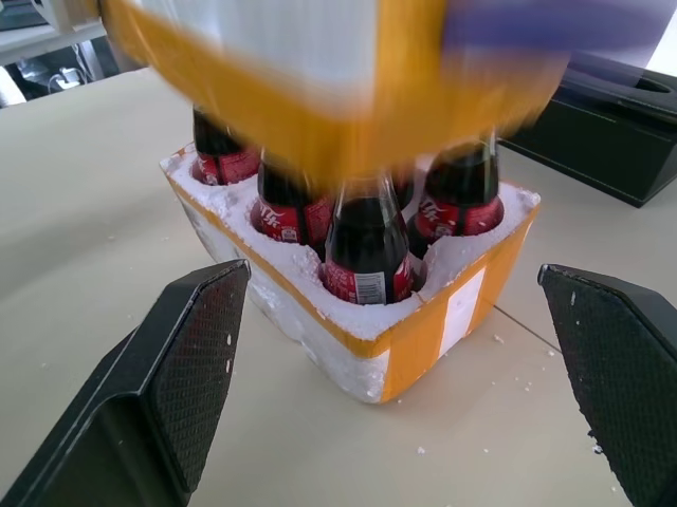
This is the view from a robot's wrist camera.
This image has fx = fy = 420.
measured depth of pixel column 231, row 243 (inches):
11.9
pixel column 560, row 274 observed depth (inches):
3.7
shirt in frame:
no
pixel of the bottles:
column 365, row 248
